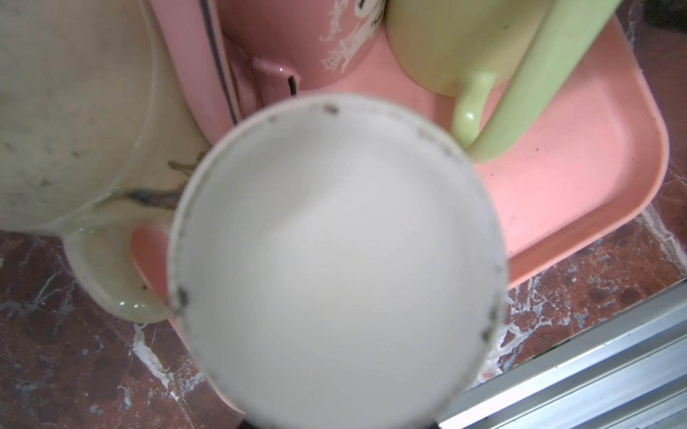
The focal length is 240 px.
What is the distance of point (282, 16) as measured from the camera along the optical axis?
0.08 meters

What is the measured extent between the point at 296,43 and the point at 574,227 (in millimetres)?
166

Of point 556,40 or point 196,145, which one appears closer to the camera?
point 556,40

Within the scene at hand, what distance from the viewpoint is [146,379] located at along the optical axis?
0.16 m

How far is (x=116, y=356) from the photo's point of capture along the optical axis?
15.7 centimetres

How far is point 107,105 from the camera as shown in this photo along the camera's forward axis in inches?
2.55

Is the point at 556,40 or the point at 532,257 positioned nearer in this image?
the point at 556,40

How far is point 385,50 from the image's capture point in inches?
5.10

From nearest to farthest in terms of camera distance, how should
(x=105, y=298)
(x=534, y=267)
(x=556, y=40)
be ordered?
1. (x=556, y=40)
2. (x=105, y=298)
3. (x=534, y=267)

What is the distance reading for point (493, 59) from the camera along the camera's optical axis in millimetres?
88

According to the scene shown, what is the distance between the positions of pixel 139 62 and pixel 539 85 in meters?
0.11

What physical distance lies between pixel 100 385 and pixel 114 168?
6.89 inches

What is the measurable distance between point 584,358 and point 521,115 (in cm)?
16.1

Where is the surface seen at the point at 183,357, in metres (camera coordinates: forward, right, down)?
(0.155, -0.102, 0.087)

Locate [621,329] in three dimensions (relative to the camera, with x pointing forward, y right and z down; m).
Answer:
(0.142, 0.165, 0.064)

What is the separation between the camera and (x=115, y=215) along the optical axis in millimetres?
79

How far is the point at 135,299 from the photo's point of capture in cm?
9.0

